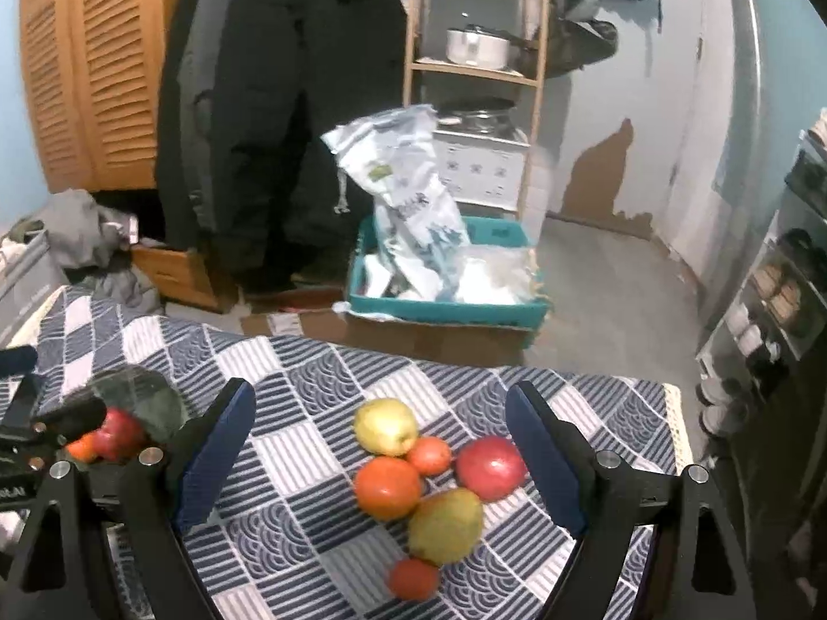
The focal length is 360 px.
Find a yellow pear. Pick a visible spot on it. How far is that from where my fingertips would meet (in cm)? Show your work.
Where the fingertips would meet: at (383, 388), depth ≈ 12.9 cm
Yellow pear: at (385, 426), depth ≈ 32.8 cm
Forward = object depth − fingertip depth = 32.8 − 12.9 = 19.9 cm
Right of the fingertips ≈ 0.4 cm
Down from the fingertips ≈ 9.5 cm
Total distance = √(forward² + right² + down²) = √(19.9² + 0.4² + 9.5²) = 22.1 cm
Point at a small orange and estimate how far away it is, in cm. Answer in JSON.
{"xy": [429, 455], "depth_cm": 32.8}
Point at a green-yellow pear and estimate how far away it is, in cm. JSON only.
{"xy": [446, 526], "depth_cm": 25.6}
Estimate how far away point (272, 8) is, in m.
0.456
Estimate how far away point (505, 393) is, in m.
0.409
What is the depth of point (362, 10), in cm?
60.6
